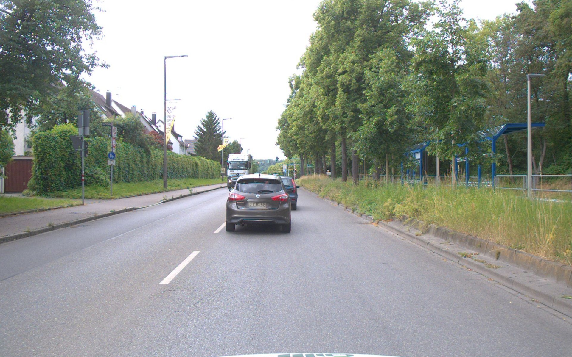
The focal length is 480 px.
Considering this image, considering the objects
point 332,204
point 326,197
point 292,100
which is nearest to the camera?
point 332,204

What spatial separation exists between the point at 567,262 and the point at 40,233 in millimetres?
12538

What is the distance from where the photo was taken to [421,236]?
11684 millimetres

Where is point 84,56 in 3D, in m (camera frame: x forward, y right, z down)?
(18.30, -7.84, -4.31)

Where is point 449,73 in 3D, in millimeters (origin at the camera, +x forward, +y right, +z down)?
(15682, 5179, -3175)

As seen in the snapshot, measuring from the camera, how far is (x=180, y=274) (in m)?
7.49

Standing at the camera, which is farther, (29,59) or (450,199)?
(29,59)

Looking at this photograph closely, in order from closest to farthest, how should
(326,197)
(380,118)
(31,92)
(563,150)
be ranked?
(31,92) → (380,118) → (326,197) → (563,150)

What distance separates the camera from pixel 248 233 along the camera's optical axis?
12637 mm

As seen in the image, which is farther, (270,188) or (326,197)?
(326,197)

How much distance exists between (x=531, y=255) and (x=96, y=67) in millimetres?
14209

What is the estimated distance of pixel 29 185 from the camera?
28442 mm

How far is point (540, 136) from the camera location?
118 ft

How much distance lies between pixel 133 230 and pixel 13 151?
12.5 m

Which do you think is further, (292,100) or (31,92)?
(292,100)

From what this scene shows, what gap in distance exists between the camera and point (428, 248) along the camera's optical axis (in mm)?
10662

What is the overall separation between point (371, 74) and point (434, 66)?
969 centimetres

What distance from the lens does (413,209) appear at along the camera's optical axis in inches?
539

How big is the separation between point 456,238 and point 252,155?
53.2 m

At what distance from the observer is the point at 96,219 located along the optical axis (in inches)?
681

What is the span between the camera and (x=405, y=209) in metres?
14.1

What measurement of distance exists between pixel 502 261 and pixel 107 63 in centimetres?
1358

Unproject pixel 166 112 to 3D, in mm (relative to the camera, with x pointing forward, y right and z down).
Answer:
(41142, -10668, -5135)
